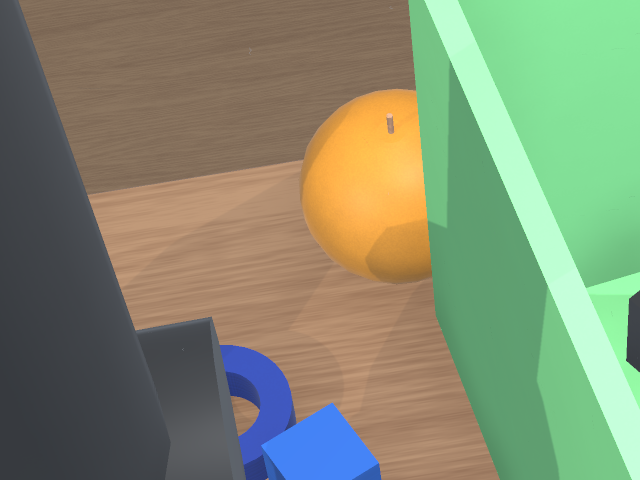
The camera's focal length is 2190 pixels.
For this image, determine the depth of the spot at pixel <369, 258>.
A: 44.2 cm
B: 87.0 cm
B: 87.0 cm
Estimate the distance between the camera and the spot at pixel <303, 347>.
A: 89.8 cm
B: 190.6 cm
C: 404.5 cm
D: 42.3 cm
A: 89.8 cm
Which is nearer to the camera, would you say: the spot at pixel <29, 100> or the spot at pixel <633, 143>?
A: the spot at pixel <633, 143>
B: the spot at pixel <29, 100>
B: the spot at pixel <29, 100>
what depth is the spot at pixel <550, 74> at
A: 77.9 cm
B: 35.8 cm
A: 77.9 cm
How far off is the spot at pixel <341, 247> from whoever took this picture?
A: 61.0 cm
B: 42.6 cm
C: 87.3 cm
C: 87.3 cm
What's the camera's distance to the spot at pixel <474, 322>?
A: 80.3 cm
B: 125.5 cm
A: 80.3 cm
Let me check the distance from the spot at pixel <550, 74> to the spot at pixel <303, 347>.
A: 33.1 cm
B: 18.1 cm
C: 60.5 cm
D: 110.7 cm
B: 18.1 cm
